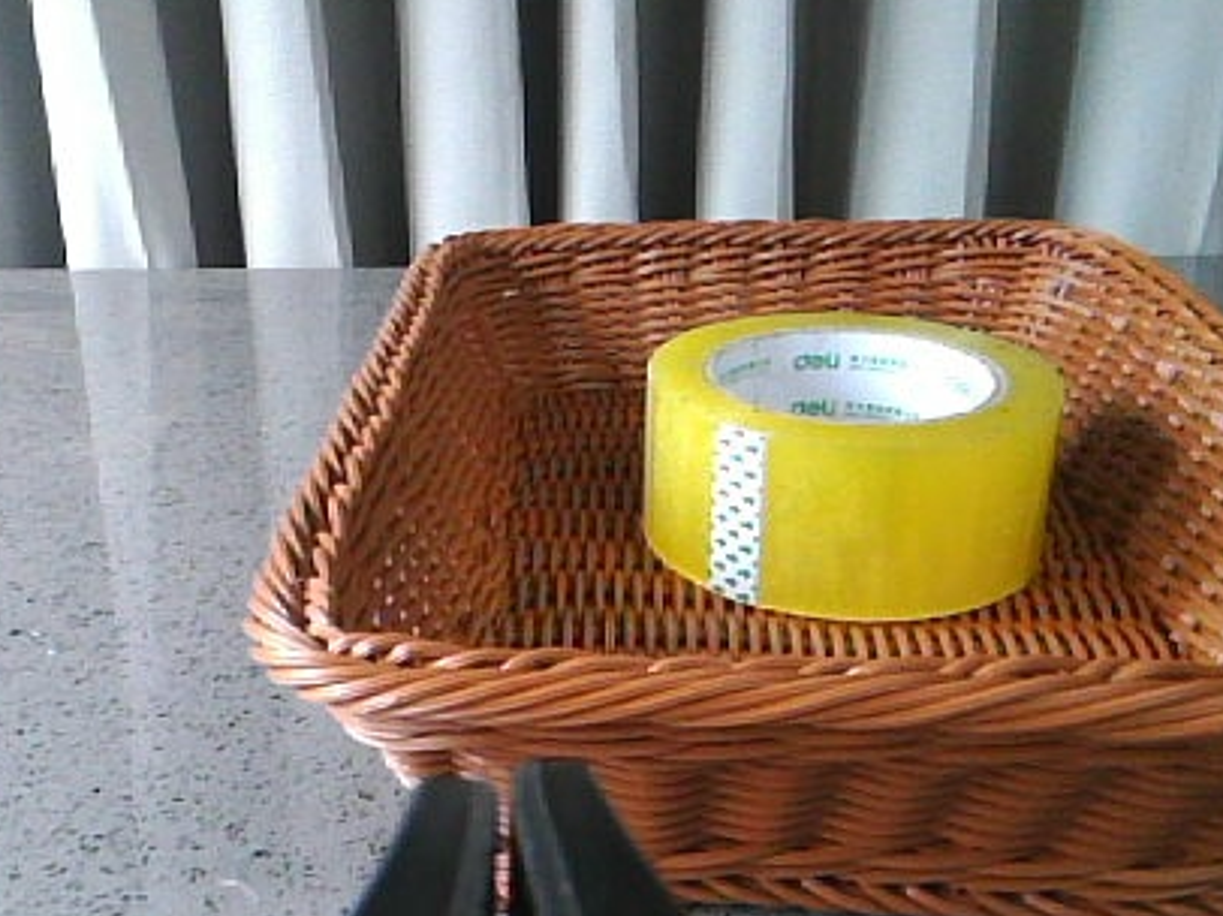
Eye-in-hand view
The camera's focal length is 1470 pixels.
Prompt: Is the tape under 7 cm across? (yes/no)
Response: no

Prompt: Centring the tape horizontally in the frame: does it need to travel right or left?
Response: left

